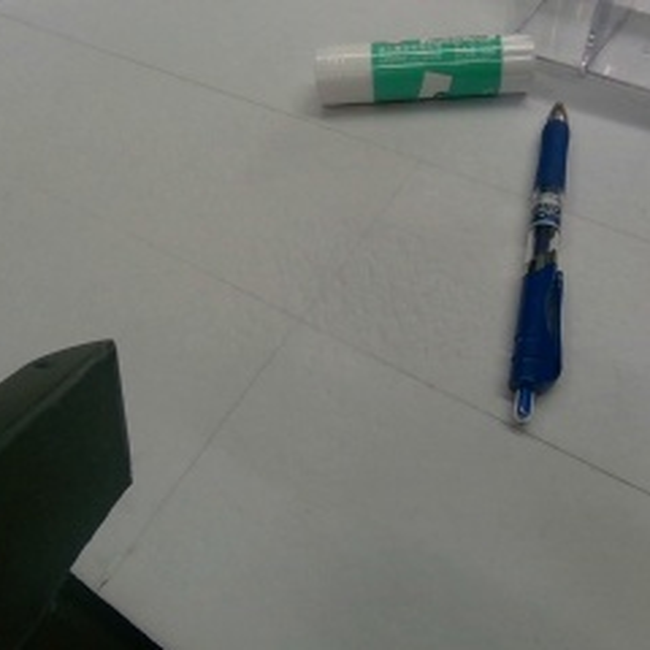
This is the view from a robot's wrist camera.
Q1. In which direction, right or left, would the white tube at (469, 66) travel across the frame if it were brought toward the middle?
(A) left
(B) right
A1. A

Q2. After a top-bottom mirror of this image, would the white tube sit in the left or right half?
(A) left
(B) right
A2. B

